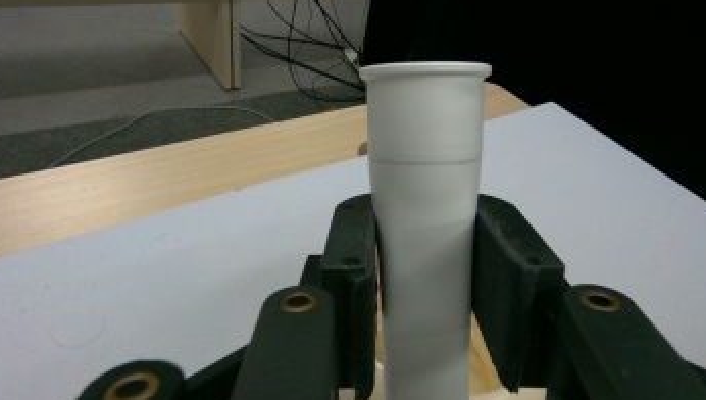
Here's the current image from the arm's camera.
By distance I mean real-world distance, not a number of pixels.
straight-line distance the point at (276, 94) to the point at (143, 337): 1682 millimeters
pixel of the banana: banana not found
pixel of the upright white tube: (425, 241)
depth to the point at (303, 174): 367 millimeters
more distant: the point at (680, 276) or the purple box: not found
